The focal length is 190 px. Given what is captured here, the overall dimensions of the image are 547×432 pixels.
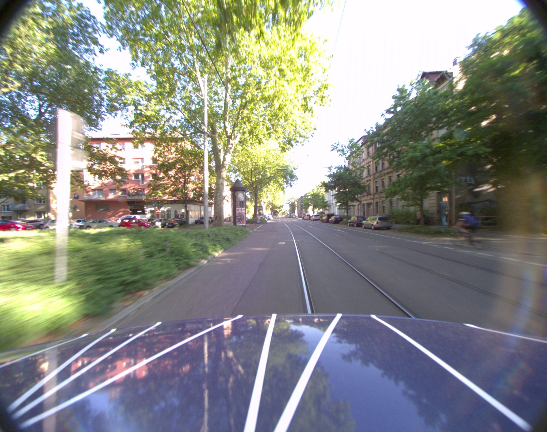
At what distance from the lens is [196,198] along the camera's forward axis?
31.2 metres

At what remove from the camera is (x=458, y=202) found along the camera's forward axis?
1820cm

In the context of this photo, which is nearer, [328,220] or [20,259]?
[20,259]

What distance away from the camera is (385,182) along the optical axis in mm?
29895

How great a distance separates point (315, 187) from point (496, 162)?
47.5 meters

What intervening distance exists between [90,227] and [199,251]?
76.2 feet

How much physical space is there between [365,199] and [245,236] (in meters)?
29.6

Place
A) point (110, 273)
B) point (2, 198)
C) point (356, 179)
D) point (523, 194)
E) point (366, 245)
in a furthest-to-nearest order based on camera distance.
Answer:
1. point (2, 198)
2. point (356, 179)
3. point (523, 194)
4. point (366, 245)
5. point (110, 273)

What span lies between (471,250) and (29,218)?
2340 inches

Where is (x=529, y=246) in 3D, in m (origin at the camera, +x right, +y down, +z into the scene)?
(12.13, 1.36, 9.13)

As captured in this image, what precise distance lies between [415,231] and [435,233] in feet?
4.02

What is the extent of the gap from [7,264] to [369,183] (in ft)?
128

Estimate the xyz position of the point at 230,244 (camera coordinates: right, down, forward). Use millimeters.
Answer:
(-2421, 1484, 10669)

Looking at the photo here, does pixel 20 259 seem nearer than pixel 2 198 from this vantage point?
Yes

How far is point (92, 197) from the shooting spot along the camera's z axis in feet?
112

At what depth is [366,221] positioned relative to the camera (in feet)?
72.8

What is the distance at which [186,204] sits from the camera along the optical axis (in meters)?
29.4

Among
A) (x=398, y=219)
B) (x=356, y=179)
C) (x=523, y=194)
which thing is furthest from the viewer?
(x=356, y=179)

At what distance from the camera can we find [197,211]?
3950 centimetres

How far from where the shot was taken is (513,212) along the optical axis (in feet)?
42.5

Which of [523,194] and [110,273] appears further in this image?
[523,194]

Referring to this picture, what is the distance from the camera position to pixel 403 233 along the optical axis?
1600 centimetres

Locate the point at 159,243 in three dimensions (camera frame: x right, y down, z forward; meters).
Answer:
(-3.63, 0.81, 6.04)
